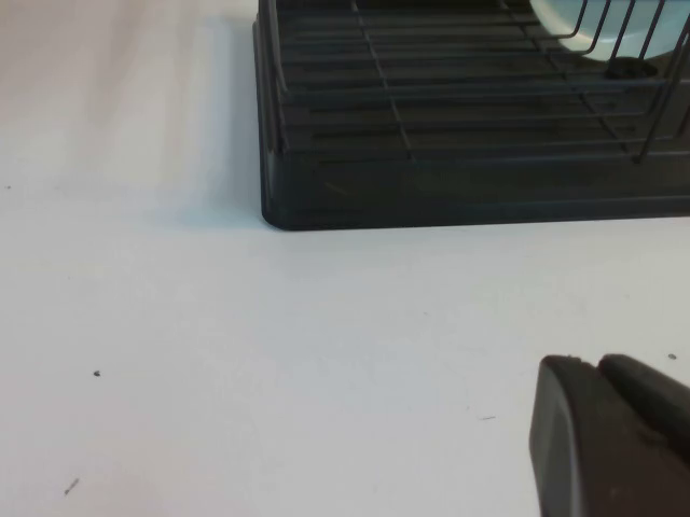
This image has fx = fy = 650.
Taking depth into account, the point at (240,116) and the point at (684,445) are 16.3 in apart.
The camera sees the point at (422,212) at a depth of 14.6 in.
The point at (422,212) and the point at (206,476) sit about 7.4 in from each other.
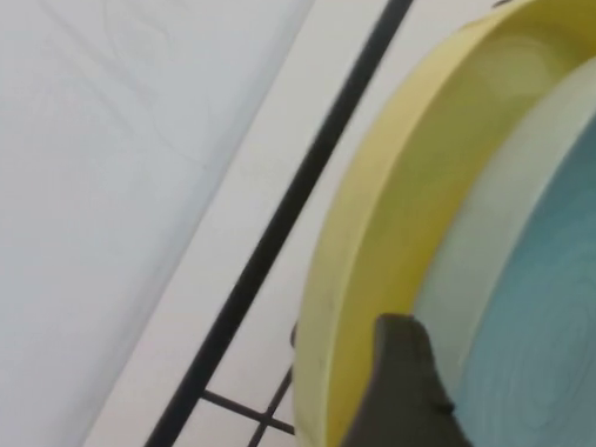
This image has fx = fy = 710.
Taking depth into account, the point at (202,54) and the point at (8,74) are 5.3 in apart.
The camera sees the point at (8,74) at a depth of 15.7 in.
The point at (139,185) and the point at (111,228) sit about 1.4 in from each other.
